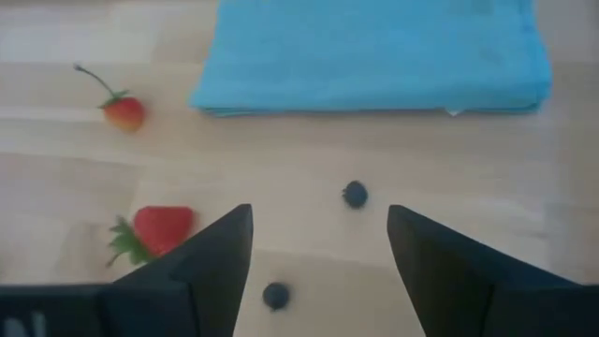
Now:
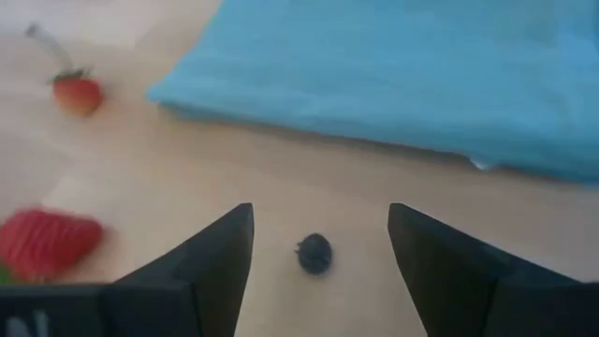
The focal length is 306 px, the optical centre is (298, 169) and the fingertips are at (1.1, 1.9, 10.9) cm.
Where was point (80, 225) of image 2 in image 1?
[181, 211]
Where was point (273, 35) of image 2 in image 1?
[274, 32]
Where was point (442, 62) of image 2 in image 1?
[413, 36]
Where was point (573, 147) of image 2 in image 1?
[511, 91]
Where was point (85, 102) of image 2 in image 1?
[135, 118]
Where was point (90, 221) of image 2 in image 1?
[184, 208]
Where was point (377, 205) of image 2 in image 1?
[392, 154]
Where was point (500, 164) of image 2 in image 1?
[466, 109]
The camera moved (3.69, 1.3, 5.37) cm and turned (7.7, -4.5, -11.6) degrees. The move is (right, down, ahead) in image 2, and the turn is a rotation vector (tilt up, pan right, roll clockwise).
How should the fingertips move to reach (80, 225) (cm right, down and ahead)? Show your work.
Same point in image 1: (181, 211)
Lens distortion: small
Corrected for the turn = (181, 211) rotated by (-7.7, 4.5, 11.6) degrees = (195, 230)
Parallax in x = 195 - 80 = 115 px
Pixels from centre = 195 - 298 = -103 px
Depth = (focal length * move right - pixels from centre * move ahead) / parallax = (306 * 3.69 - (-103) * 5.37) / 115 = (1129.14 - (-553.11)) / 115 = 1682.25 / 115 = 14.6 cm
Right of the camera ~ -10.6 cm
Down from the camera ~ 2.7 cm
From the fingertips = (right, down, depth) - fingertips = (-10.6, 2.7, 14.6) - (1.1, 1.9, 10.9) = (-11.7, 0.8, 3.7) cm
If I closed now, would that point be between the fingertips? no
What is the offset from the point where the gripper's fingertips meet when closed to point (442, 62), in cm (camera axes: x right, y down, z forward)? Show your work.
Same point in image 1: (413, 36)
Lens distortion: small
Corrected for the turn = (413, 36) rotated by (-7.7, 4.5, 11.6) degrees = (456, 106)
Parallax in y = 106 - 62 = 44 px
Pixels from centre = 106 - 169 = -63 px
Depth = (focal length * move down - pixels from centre * move ahead) / parallax = (306 * 1.3 - (-63) * 5.37) / 44 = (397.8 - (-338.31)) / 44 = 736.11 / 44 = 16.7 cm
Right of the camera = (x - centre x) * depth / focal length = (442 - 298) * 16.7 / 306 = 7.9 cm
Down from the camera = (y - centre y) * depth / focal length = (62 - 169) * 16.7 / 306 = -5.8 cm
From the fingertips = (right, down, depth) - fingertips = (7.9, -5.8, 16.7) - (1.1, 1.9, 10.9) = (6.8, -7.7, 5.8) cm
If I closed now, would that point be between the fingertips? no
